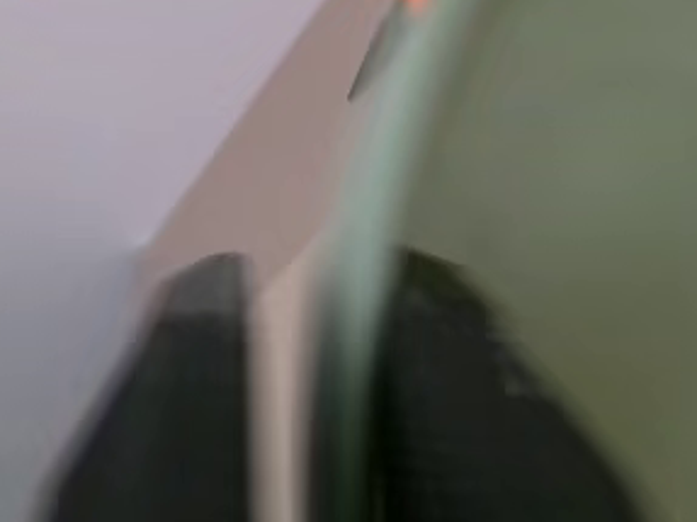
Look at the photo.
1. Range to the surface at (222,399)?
69 millimetres.
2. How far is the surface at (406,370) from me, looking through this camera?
74 millimetres.
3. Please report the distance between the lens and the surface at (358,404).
75 millimetres.
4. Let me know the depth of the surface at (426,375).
73 millimetres.
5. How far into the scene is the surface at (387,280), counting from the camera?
81 millimetres.
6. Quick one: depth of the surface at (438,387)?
72 millimetres.
